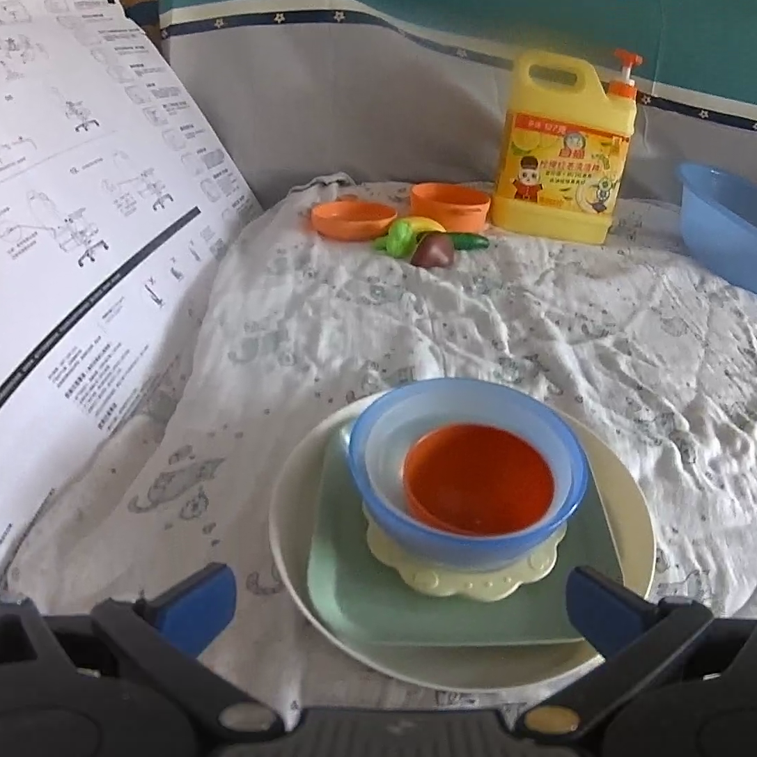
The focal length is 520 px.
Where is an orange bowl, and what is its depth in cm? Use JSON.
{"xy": [478, 484], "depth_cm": 23.4}
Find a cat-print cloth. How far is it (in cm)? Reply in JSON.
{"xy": [638, 359], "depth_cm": 39.2}
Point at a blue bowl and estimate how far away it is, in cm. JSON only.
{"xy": [464, 537], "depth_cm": 19.1}
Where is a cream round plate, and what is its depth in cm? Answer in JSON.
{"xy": [638, 511], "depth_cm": 24.4}
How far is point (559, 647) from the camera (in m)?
0.198
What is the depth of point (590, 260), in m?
0.528
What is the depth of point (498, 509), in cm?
22.4
